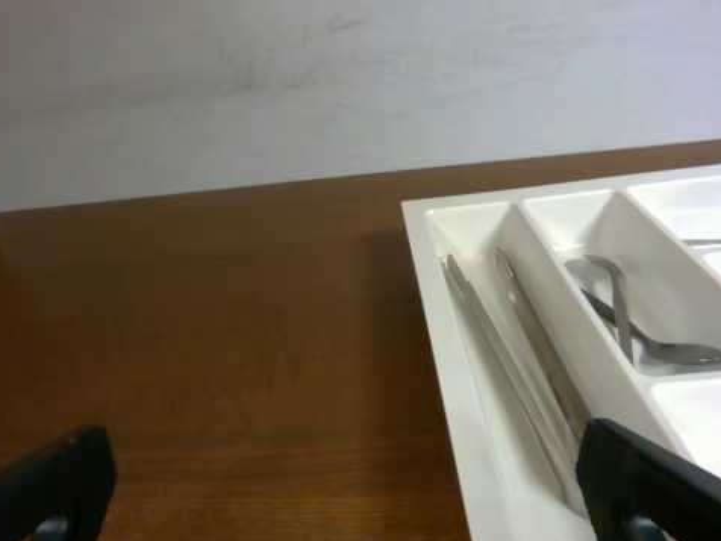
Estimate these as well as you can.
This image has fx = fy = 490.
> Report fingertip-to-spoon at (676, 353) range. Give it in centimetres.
about 29.2 centimetres
